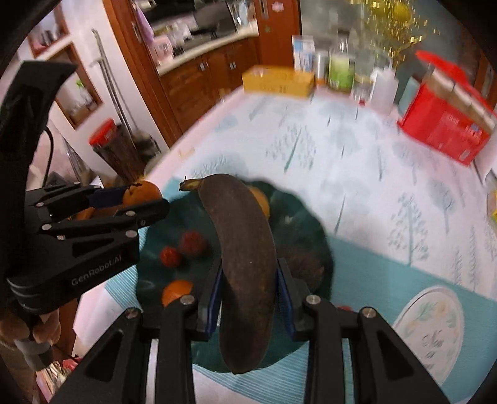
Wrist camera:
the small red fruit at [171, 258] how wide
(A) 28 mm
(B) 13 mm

(A) 28 mm

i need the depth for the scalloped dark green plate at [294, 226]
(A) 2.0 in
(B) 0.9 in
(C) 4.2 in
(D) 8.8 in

(D) 8.8 in

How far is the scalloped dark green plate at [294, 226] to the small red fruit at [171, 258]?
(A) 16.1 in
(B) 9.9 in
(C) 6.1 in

(C) 6.1 in

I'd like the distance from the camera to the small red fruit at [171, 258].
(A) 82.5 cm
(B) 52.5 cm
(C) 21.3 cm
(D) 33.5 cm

(C) 21.3 cm

